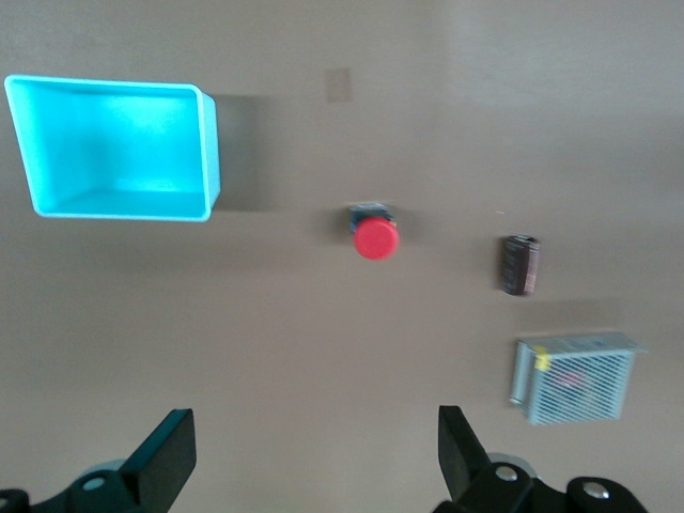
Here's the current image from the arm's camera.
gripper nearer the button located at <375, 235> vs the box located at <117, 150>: the button
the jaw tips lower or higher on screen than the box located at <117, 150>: lower
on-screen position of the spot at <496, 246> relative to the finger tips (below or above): above
